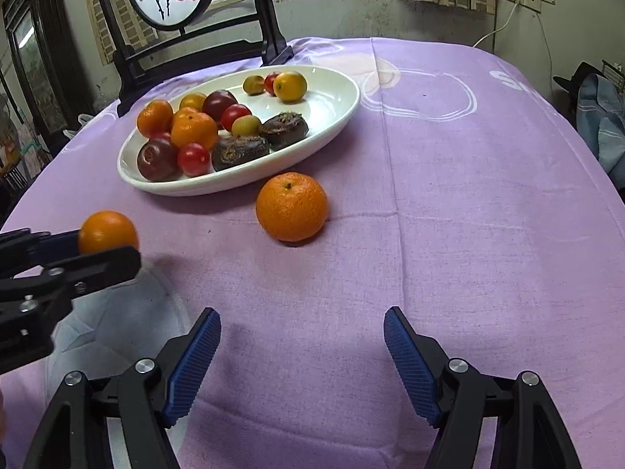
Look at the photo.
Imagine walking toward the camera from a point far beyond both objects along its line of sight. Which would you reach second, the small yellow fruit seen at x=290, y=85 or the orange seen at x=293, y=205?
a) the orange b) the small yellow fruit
a
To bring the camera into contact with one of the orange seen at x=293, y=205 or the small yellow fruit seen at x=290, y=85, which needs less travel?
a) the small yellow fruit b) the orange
b
